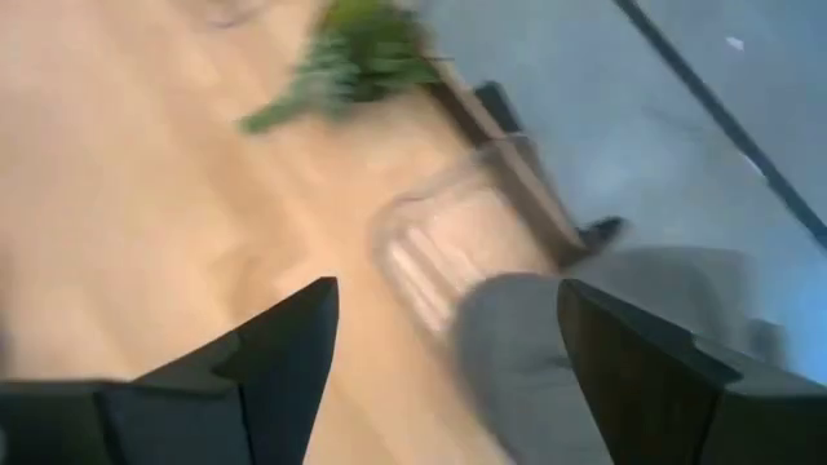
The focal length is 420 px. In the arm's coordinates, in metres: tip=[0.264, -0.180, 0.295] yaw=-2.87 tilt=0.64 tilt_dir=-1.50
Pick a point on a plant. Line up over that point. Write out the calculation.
Plant: pixel (363, 63)
Spot straight below the gripper: (380, 336)
Gap right in the image ≈ -0.028 m
Gap up in the image ≈ 0.232 m
Image right, in the arm's axes = (cos(yaw), sin(yaw)) = (cos(-2.87), sin(-2.87)) = (-0.963, -0.268)
Image up, in the arm's axes = (-sin(yaw), cos(yaw)) = (0.268, -0.963)
Move = gap right × image right + gap up × image up = -0.028 × (-0.963, -0.268) + 0.232 × (0.268, -0.963) = (0.089, -0.216) m
Target = tip + move = (0.264, -0.180) + (0.089, -0.216) = (0.353, -0.396) m
Distance to move = √(0.089² + (-0.216)²) = 0.234 m
Lined up to begin with (within 0.02 m)? 0.234 ≥ 0.02, so no
